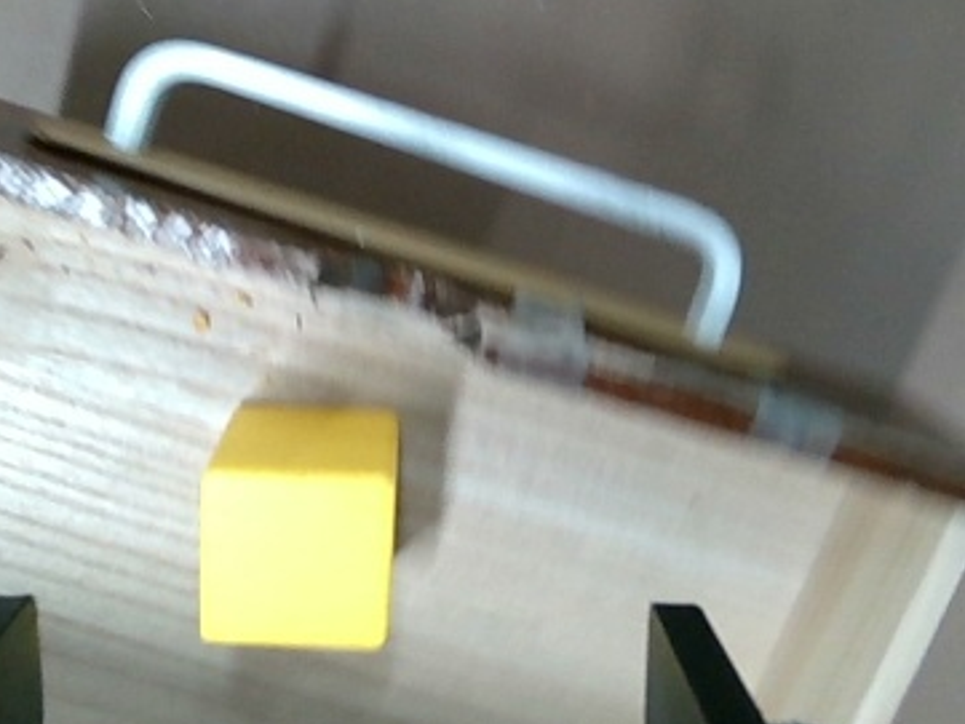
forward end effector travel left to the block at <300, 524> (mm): 97
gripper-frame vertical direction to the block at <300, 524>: down
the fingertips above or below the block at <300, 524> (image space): below
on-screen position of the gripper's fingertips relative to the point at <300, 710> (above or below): above
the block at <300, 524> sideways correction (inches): left by 0.7
